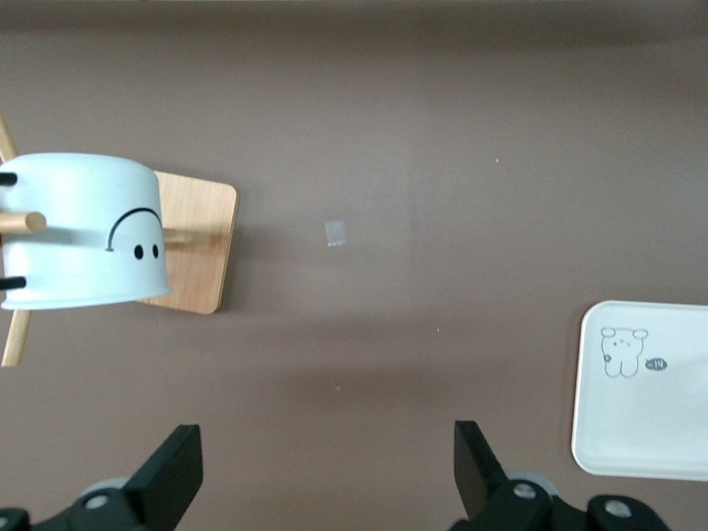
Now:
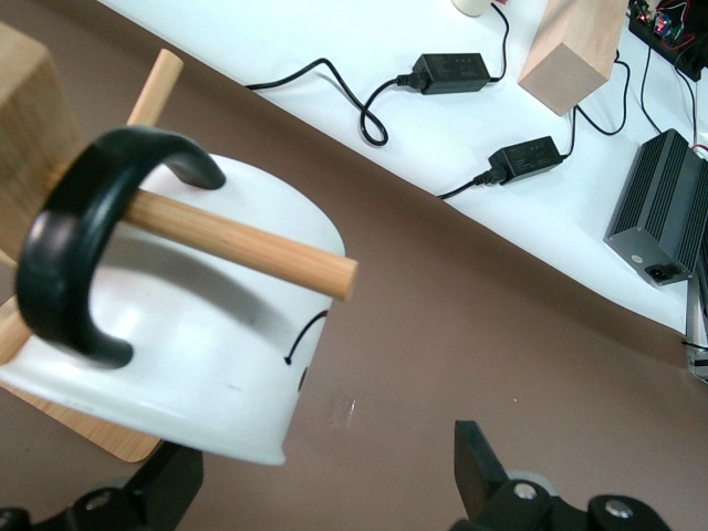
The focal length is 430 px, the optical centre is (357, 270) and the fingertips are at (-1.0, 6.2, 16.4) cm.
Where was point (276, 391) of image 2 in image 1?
[111, 266]
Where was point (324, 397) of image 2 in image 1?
[315, 224]
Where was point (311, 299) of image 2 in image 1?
[114, 210]
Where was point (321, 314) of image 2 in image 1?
[128, 213]
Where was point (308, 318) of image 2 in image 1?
[113, 221]
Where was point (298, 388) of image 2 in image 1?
[136, 258]
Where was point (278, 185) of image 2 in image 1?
[50, 160]
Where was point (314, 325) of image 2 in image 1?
[124, 222]
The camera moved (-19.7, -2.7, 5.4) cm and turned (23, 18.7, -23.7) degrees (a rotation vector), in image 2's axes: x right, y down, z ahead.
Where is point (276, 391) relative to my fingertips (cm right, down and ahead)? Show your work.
Match in image 1: (111, 266)
Lens distortion: small
Corrected for the turn = (111, 266) rotated by (-23, -18.7, 23.7) degrees = (-147, 295)
Parallax in x = -147 - 276 = -423 px
Pixels from centre = -147 - 357 = -504 px
Depth = (focal length * move right - pixels from centre * move ahead) / parallax = (430 * (-19.7) - (-504) * 5.4) / (-423) = (-8471 - (-2721.6)) / (-423) = -5749.4 / (-423) = 13.6 cm
Right of the camera = (x - centre x) * depth / focal length = (276 - 357) * 13.6 / 430 = -2.6 cm
Down from the camera = (y - centre y) * depth / focal length = (391 - 270) * 13.6 / 430 = 3.8 cm
From the fingertips = (right, down, depth) - fingertips = (-2.6, 3.8, 13.6) - (-1.0, 6.2, 16.4) = (-1.6, -2.4, -2.8) cm
Would closing now pinch that exact spot? no
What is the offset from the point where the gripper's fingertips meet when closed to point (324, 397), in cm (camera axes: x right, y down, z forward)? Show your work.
Match in image 1: (315, 224)
Lens distortion: small
Corrected for the turn = (315, 224) rotated by (-23, -18.7, 23.7) degrees = (149, 354)
Parallax in x = 149 - 324 = -175 px
Pixels from centre = 149 - 357 = -208 px
Depth = (focal length * move right - pixels from centre * move ahead) / parallax = (430 * (-19.7) - (-208) * 5.4) / (-175) = (-8471 - (-1123.2)) / (-175) = -7347.8 / (-175) = 42.0 cm
Right of the camera = (x - centre x) * depth / focal length = (324 - 357) * 42.0 / 430 = -3.2 cm
Down from the camera = (y - centre y) * depth / focal length = (397 - 270) * 42.0 / 430 = 12.4 cm
From the fingertips = (right, down, depth) - fingertips = (-3.2, 12.4, 42.0) - (-1.0, 6.2, 16.4) = (-2.2, 6.2, 25.6) cm
Would closing now pinch that exact spot? no
